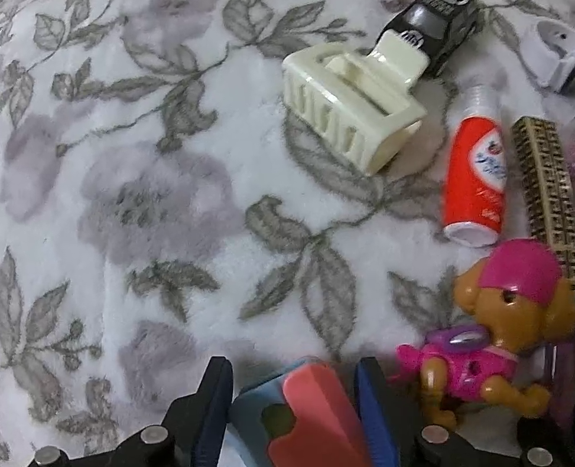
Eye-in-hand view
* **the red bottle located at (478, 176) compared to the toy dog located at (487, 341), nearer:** the toy dog
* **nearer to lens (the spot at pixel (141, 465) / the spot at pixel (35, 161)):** the spot at pixel (141, 465)
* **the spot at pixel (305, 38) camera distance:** 16.8 centimetres
